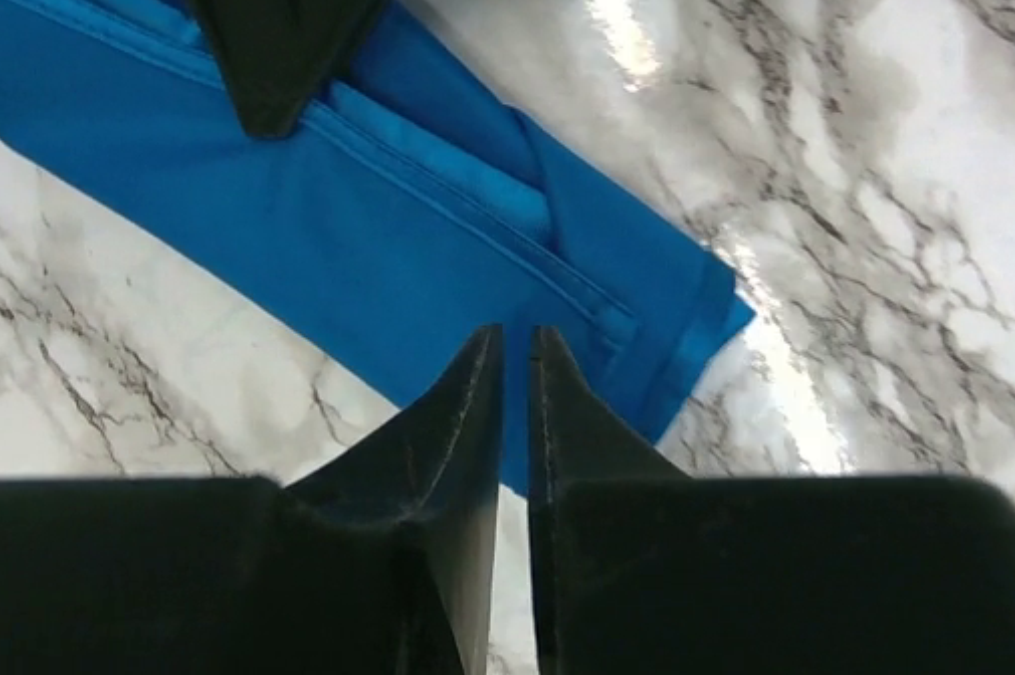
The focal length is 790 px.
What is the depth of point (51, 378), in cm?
24.0
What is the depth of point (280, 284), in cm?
22.0
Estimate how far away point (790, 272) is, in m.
0.220
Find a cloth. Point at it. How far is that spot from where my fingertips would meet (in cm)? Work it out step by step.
Where the fingertips would meet: pixel (515, 345), depth ≈ 14.9 cm
Cloth: pixel (419, 215), depth ≈ 20.8 cm
Forward = object depth − fingertip depth = 20.8 − 14.9 = 5.9 cm
Right of the fingertips ≈ -2.8 cm
Down from the fingertips ≈ -2.6 cm
Straight-line distance = √(forward² + right² + down²) = √(5.9² + (-2.8)² + (-2.6)²) = 7.0 cm
